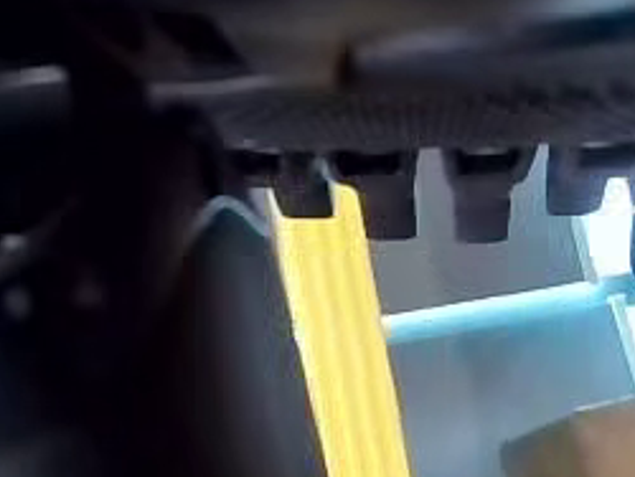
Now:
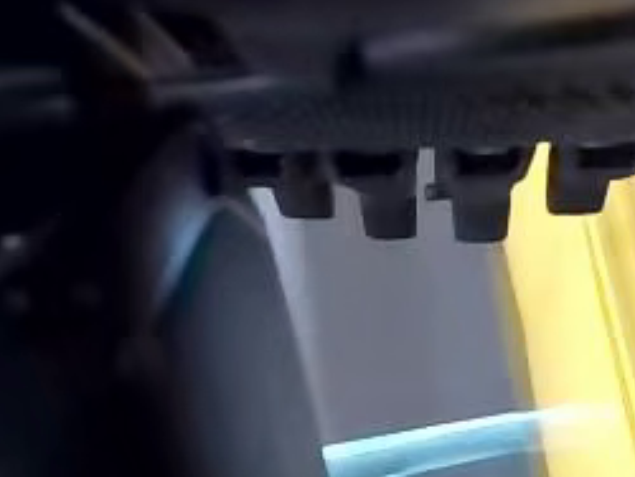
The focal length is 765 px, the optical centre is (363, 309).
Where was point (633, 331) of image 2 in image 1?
hidden
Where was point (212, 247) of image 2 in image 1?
on the gripper
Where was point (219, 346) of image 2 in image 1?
on the gripper
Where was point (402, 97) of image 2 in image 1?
on the gripper
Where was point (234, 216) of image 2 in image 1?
on the gripper
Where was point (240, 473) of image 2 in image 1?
on the gripper
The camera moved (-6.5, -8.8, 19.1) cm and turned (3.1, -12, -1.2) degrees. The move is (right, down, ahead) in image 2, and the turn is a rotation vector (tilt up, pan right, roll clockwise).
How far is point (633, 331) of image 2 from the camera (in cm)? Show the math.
Match in image 1: hidden, so can't triangulate
Estimated depth ~ 27.5 cm
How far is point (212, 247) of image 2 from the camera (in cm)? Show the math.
Match in image 1: it moves with the camera, so can't triangulate
Estimated depth ~ 6.3 cm
